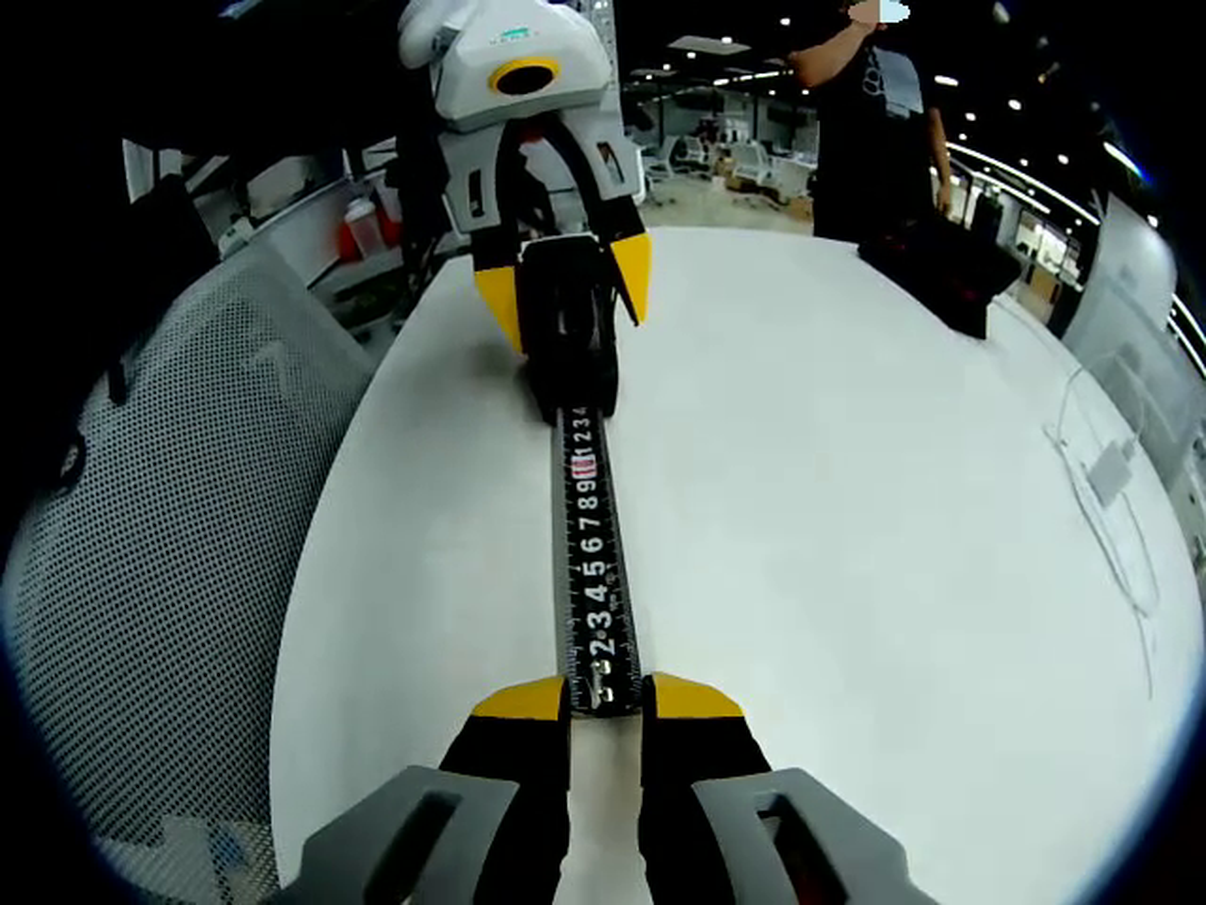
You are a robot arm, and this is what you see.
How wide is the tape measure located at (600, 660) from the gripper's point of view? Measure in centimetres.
2.6 centimetres
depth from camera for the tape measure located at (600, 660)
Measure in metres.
Its depth is about 0.120 metres.
